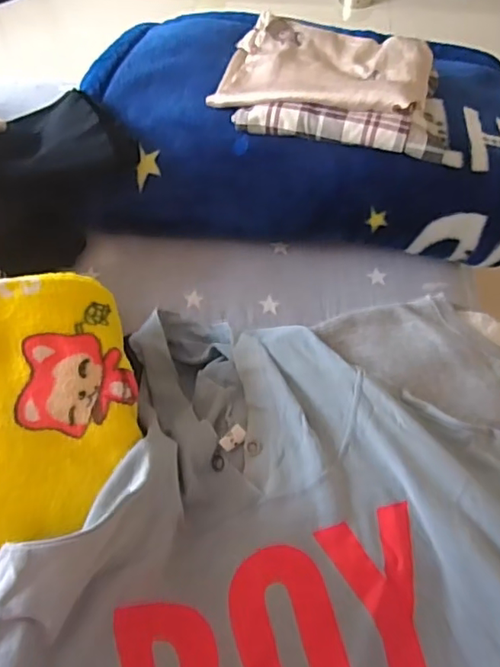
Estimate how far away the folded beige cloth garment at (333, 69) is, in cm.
80.8
